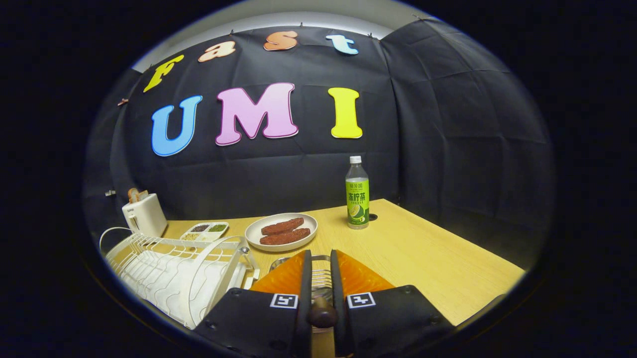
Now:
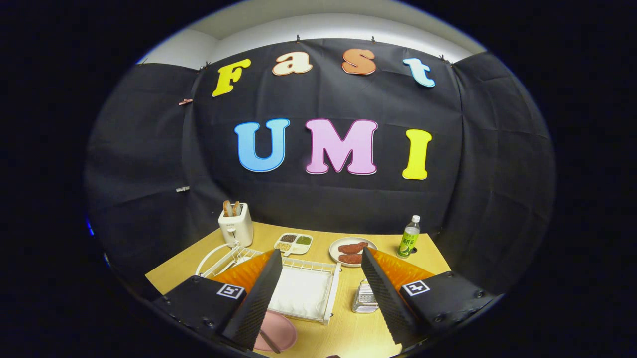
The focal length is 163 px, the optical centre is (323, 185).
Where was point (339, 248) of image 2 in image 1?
[262, 230]
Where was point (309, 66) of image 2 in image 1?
[232, 50]
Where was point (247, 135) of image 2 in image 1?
[161, 119]
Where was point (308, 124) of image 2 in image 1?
[220, 95]
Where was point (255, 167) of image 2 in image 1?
[165, 151]
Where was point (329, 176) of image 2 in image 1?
[244, 146]
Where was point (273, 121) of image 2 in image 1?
[187, 100]
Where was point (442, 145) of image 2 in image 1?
[373, 103]
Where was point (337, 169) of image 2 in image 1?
[251, 135]
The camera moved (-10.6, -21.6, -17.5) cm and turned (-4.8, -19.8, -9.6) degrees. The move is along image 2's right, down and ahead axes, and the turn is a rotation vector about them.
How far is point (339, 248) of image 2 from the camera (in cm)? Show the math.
Match in image 1: (262, 230)
Lens distortion: too large to triangulate
Depth by eye ~ 65.5 cm
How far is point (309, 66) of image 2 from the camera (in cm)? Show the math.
Match in image 1: (232, 50)
Lens distortion: too large to triangulate
Depth by eye ~ 67.5 cm
